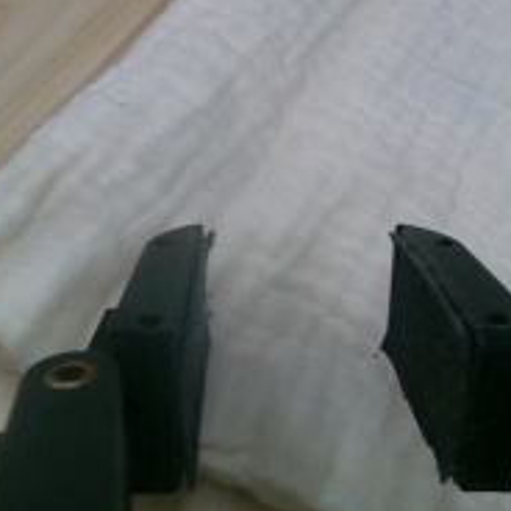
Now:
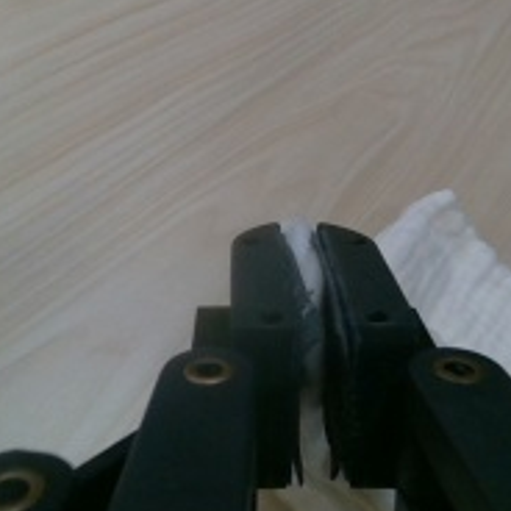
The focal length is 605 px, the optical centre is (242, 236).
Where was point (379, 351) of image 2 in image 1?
on the gripper
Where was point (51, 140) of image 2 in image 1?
out of view
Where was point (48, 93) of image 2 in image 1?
out of view
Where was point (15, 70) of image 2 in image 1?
out of view
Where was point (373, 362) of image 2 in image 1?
on the gripper
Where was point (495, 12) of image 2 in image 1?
out of view
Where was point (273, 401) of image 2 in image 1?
on the gripper
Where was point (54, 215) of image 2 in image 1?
out of view
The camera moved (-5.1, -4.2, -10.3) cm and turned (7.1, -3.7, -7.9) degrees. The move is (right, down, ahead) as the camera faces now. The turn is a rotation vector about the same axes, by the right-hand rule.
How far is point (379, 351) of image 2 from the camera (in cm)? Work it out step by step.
In image 1: it moves with the camera, so can't triangulate
Depth by eye ≈ 7.4 cm
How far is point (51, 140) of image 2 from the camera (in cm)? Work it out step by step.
In image 1: out of view, so can't triangulate
Depth by eye ≈ 25.6 cm
